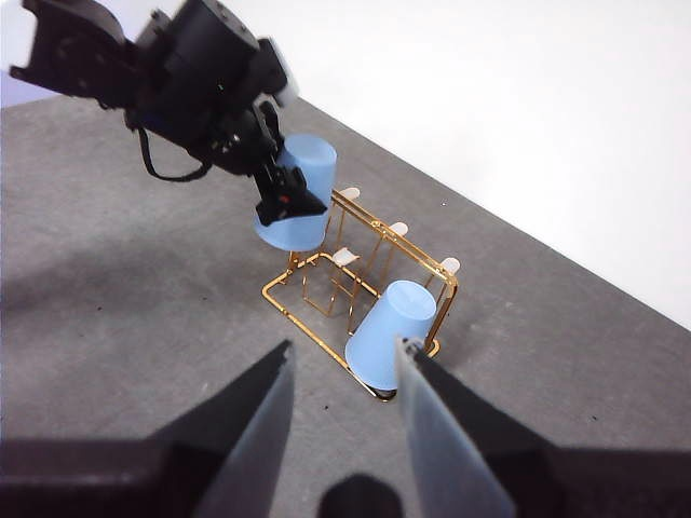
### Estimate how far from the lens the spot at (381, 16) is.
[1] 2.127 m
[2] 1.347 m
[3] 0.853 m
[3]

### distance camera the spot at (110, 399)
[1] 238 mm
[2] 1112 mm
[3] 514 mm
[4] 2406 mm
[3]

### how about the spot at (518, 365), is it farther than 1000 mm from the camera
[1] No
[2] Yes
[1]

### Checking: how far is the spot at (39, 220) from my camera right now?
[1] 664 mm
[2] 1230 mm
[1]

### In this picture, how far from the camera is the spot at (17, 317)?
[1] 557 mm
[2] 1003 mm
[1]

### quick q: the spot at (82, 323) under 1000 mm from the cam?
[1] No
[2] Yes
[2]

